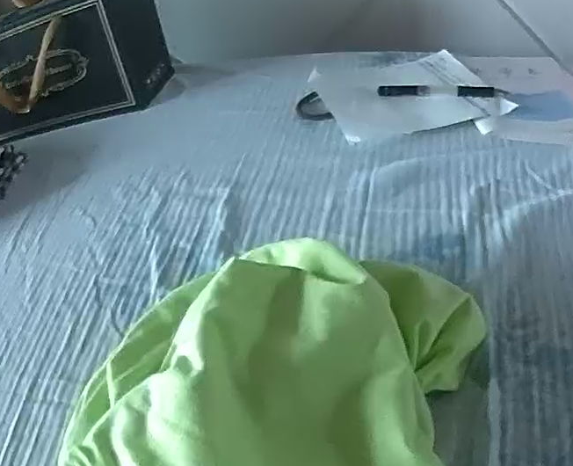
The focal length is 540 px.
Q1. How far back from the lens is pixel (156, 391)? No need to be exact. Tell me briefly.
A1. Depth: 27 cm.

Q2. I want the one farther from the camera, pixel (380, 93) or pixel (266, 206). Tell me briefly.
A2. Pixel (380, 93).

Q3. Along the camera's viewing axis, how much farther is pixel (437, 58) than pixel (303, 206)? No need to be exact. Tell me briefly.
A3. Around 18 cm deeper.

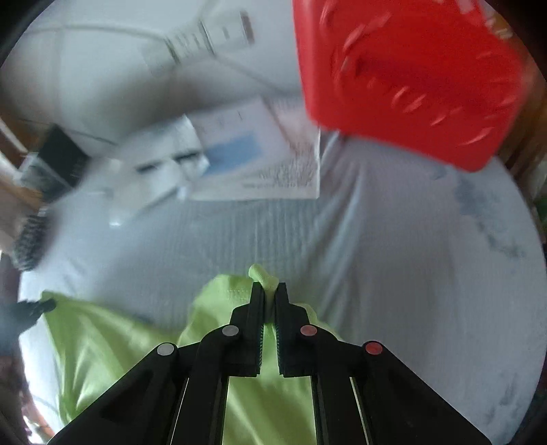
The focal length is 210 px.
Q4. How far back from the lens is pixel (442, 265)? No need to be exact. Tell me briefly.
A4. Depth: 19 cm.

Q5. I want the one farther from the camera, pixel (310, 211) or pixel (145, 138). Tell me briefly.
A5. Pixel (145, 138).

Q6. Along the camera's viewing axis, how much farther is pixel (167, 246) than pixel (418, 249)? No need to be exact. Tell me briefly.
A6. Around 5 cm deeper.

